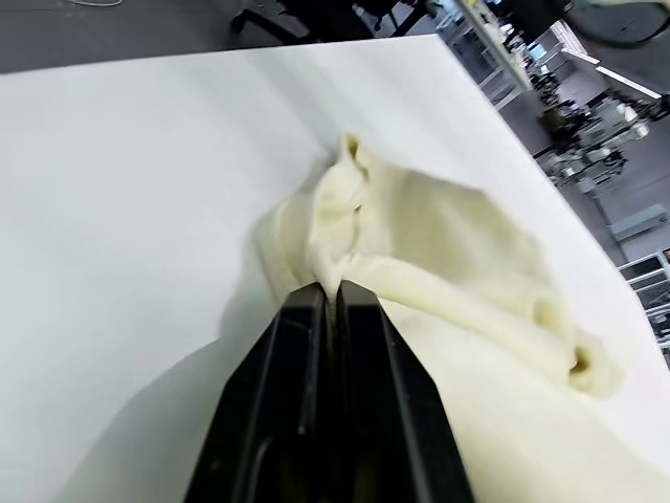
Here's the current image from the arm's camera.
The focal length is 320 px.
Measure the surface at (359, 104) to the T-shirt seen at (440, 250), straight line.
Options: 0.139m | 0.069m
0.139m
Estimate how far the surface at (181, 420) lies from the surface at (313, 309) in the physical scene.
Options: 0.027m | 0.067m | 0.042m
0.042m
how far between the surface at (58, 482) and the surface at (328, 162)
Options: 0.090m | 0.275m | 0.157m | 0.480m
0.157m
